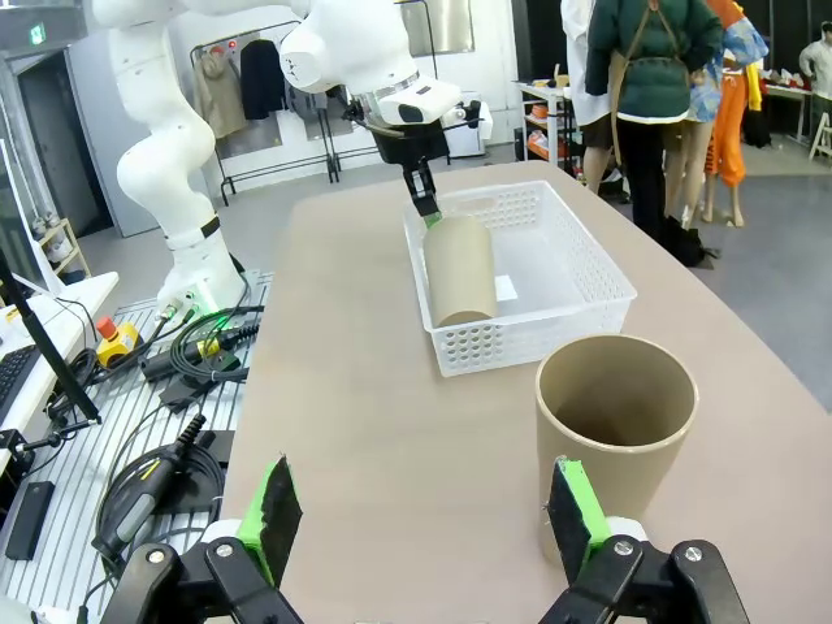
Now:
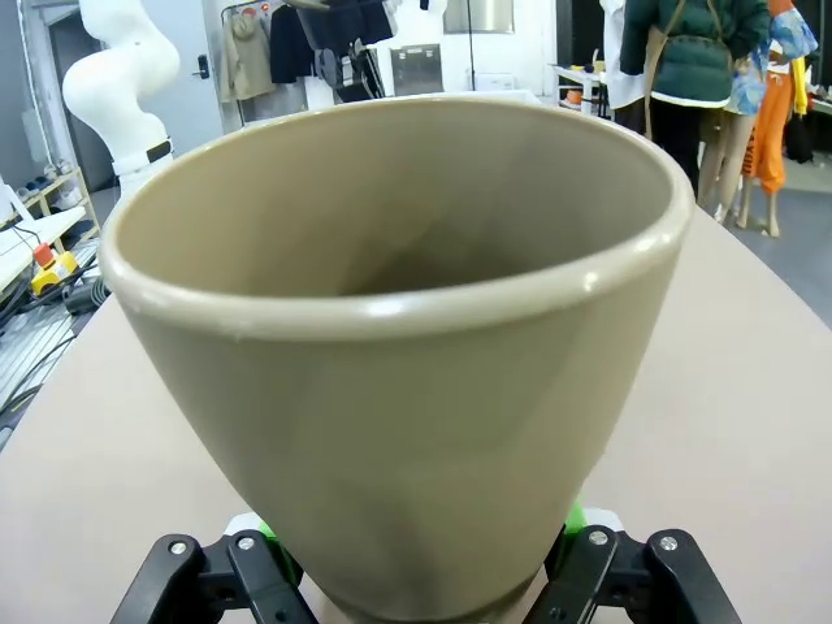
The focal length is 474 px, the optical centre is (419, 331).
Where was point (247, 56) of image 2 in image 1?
[219, 95]
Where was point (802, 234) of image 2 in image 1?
[765, 220]
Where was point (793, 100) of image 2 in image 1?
[748, 99]
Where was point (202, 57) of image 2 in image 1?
hidden
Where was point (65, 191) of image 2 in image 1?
[55, 244]
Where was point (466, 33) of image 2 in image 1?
[429, 55]
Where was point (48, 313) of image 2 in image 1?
[119, 382]
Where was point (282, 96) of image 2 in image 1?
[255, 132]
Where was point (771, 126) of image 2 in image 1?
[729, 125]
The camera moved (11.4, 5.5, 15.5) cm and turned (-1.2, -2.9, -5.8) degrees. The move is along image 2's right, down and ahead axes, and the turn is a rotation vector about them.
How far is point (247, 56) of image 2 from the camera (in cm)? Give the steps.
Same point in image 1: (219, 95)
Lens distortion: too large to triangulate
Depth by eye ≈ 302.3 cm
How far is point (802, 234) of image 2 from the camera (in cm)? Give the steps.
Same point in image 1: (765, 220)
Lens distortion: too large to triangulate
Depth by eye ≈ 217.7 cm
